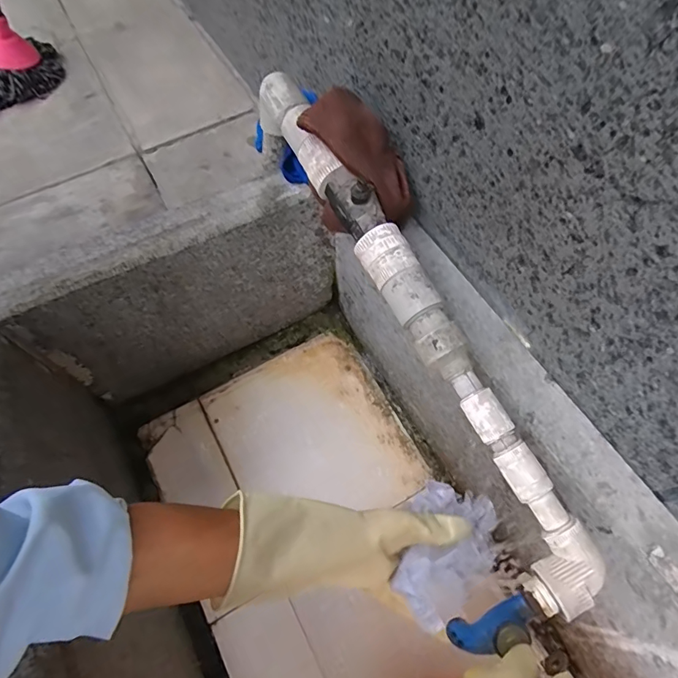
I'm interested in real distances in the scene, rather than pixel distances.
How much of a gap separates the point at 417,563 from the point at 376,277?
278mm

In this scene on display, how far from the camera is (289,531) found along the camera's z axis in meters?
0.381

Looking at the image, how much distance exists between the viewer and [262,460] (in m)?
0.678

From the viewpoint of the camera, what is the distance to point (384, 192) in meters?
0.415

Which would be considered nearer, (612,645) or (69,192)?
(612,645)

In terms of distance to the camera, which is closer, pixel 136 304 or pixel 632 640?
pixel 632 640

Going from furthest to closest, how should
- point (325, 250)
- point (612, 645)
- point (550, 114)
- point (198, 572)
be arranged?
point (325, 250) → point (612, 645) → point (198, 572) → point (550, 114)

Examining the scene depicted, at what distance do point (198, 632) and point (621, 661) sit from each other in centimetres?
48.6

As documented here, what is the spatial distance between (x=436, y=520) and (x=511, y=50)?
41.0 centimetres

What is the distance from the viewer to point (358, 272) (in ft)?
2.012

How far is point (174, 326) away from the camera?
60.8cm

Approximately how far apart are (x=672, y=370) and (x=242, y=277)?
47.6 centimetres

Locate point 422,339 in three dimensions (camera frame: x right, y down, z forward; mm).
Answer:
(67, 0, 359)

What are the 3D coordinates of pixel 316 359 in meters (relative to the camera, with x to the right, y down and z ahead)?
(-0.039, 0.034, 0.743)

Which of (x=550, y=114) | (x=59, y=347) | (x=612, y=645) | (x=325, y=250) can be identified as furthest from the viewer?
(x=325, y=250)

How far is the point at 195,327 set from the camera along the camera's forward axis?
0.633 meters

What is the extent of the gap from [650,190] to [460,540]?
1.148ft

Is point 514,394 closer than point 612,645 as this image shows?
Yes

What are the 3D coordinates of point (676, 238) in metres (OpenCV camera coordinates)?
(0.196, -0.058, 0.258)

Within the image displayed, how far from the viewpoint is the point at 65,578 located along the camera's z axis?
0.244 metres

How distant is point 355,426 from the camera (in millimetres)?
697

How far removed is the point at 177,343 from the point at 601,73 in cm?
56.7

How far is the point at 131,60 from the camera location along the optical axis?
2.885ft
